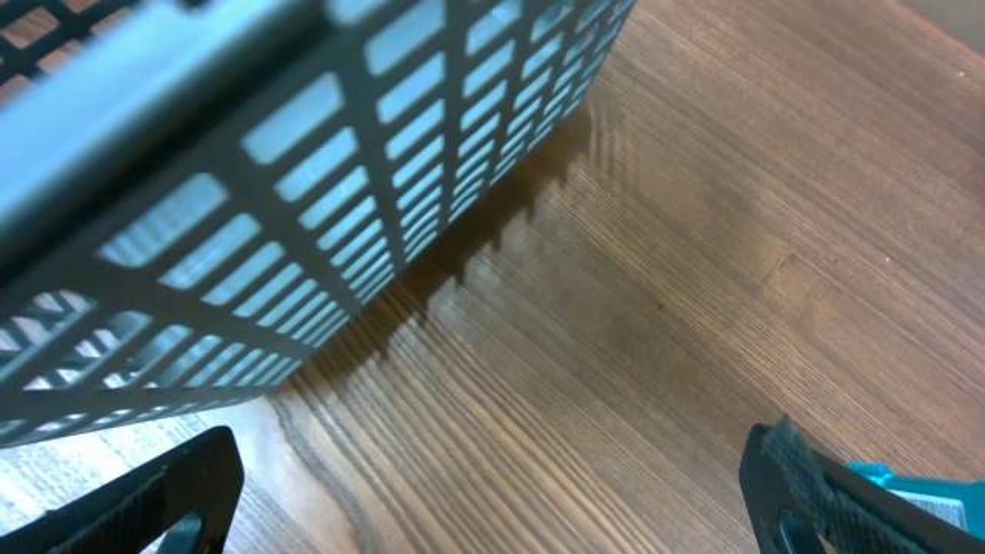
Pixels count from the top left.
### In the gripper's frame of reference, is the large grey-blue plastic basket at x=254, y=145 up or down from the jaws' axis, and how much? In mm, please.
50 up

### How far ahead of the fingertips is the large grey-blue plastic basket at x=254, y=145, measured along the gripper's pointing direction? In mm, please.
42

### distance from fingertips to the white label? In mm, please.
264

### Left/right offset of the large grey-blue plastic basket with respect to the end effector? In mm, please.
53 left

